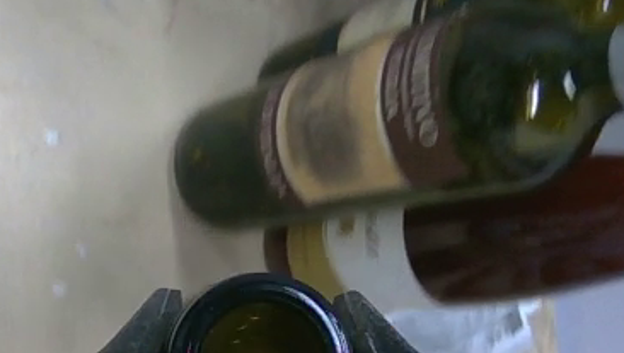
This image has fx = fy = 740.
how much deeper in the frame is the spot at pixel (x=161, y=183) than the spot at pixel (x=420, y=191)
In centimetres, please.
around 8.3cm
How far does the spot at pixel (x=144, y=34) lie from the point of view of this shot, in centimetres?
around 39.2cm
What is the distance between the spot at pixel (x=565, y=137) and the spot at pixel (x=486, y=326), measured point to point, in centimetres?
around 33.4cm
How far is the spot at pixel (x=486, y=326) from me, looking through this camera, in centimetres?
around 57.1cm
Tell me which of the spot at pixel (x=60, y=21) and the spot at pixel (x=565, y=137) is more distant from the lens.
the spot at pixel (x=60, y=21)
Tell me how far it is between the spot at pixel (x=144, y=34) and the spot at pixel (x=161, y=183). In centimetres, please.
around 7.9cm
